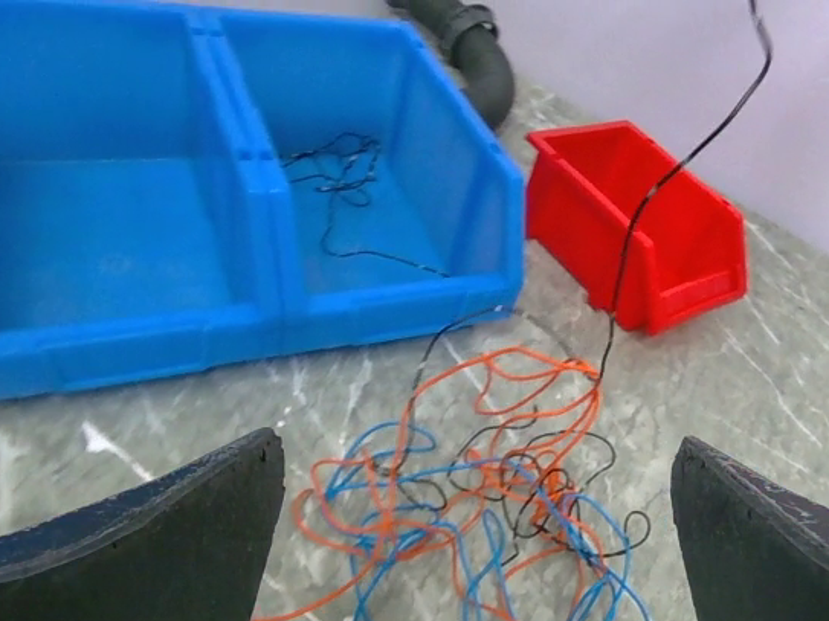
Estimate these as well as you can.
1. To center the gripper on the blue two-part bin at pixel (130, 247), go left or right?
Left.
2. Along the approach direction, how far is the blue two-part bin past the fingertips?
248 mm.
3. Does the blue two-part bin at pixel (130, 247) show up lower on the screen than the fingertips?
No.
